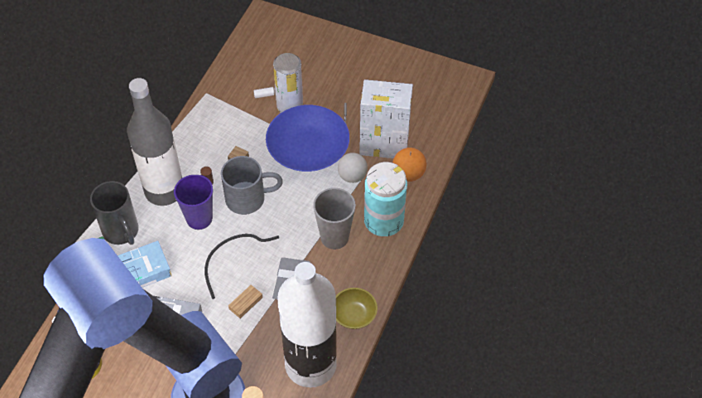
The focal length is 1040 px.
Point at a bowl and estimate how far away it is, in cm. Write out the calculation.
Position in the image: (355, 308)
Edges: (356, 288), (356, 328)
Apparent span = 328 - 288 = 40 px
Physical span ≈ 7.2 cm
Depth = focal length · physical span / apparent span = 1040 · 7.2 / 40 = 187.2 cm
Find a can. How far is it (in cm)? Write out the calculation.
Position in the image: (288, 81)
Edges: (286, 53), (289, 107)
Apparent span = √((289 - 286)² + (107 - 53)²) = 54 px
Physical span ≈ 11.1 cm
Depth = focal length · physical span / apparent span = 1040 · 11.1 / 54 = 213.8 cm
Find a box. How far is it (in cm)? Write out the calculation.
Position in the image: (146, 264)
Edges: (138, 248), (152, 284)
Apparent span = √((152 - 138)² + (284 - 248)²) = 39 px
Physical span ≈ 7.0 cm
Depth = focal length · physical span / apparent span = 1040 · 7.0 / 39 = 186.7 cm
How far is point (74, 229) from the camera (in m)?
2.654
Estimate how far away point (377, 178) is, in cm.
181.6
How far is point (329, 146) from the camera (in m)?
2.023
